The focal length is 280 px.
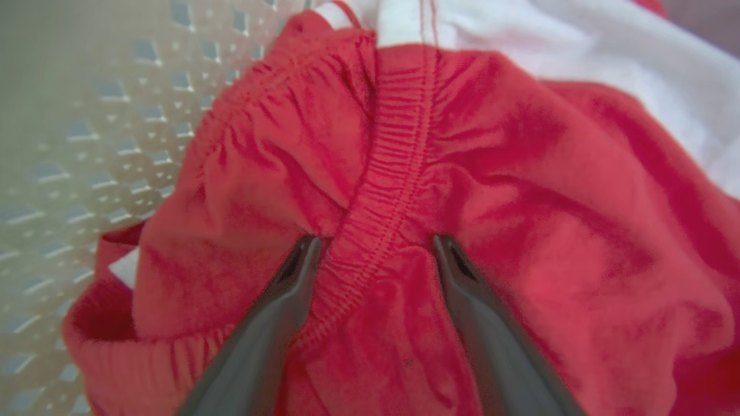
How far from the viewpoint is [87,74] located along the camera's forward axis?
0.220ft

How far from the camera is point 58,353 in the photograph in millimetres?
97

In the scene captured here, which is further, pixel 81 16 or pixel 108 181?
pixel 108 181

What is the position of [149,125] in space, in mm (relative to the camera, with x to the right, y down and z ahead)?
(-76, -32, 94)

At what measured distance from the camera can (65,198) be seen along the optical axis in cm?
8.3

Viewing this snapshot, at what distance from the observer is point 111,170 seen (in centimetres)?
9.1

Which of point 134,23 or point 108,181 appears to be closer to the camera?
point 134,23

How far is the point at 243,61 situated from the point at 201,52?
0.065ft

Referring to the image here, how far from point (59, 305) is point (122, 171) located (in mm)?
57

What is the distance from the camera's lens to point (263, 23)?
106 millimetres

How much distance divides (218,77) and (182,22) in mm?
26

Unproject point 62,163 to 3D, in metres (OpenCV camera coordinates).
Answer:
(-0.087, -0.016, 0.076)

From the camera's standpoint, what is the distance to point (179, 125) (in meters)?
0.10

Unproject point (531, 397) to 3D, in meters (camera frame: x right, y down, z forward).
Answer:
(0.033, 0.036, 0.056)

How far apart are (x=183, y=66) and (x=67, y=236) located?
70mm

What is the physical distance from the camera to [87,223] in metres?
0.10

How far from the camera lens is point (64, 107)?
67mm

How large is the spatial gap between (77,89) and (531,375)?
0.13 m

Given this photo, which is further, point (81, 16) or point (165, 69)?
point (165, 69)

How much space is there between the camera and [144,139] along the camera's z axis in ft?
0.32

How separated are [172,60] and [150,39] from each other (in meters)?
0.01
